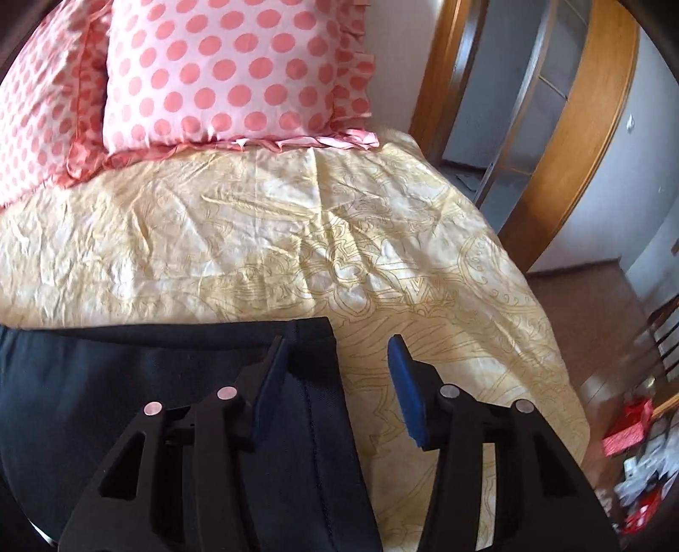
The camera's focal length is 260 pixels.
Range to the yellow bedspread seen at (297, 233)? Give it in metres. Roughly 0.204 m.
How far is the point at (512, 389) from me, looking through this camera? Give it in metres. Approximately 0.143 m.
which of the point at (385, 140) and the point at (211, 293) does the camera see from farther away My answer is the point at (385, 140).
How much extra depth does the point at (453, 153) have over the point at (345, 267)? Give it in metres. Just about 1.710 m.
